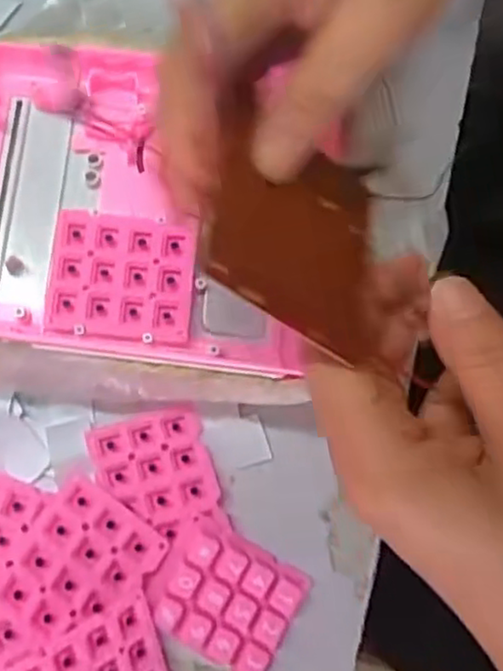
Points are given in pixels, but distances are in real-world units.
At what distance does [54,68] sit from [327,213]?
0.15 metres

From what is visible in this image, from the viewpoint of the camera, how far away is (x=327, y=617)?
0.31 meters

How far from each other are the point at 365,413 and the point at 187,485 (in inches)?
4.28

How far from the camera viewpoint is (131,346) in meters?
0.27

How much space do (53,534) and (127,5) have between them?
0.26 metres

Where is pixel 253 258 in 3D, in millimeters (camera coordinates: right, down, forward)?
(-1, -24, 200)

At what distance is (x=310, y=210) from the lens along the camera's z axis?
0.23 m

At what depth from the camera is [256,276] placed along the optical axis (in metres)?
0.20

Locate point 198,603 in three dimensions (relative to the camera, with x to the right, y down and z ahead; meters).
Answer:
(-0.025, 0.108, 0.286)

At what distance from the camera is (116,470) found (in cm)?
29.1

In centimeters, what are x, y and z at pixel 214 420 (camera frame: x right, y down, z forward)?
(-1.9, 3.6, 30.5)

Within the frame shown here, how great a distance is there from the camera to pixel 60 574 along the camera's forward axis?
265 mm

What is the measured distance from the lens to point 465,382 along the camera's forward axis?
0.686ft

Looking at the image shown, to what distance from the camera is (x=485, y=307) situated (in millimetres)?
212

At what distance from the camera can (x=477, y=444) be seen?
21.6cm
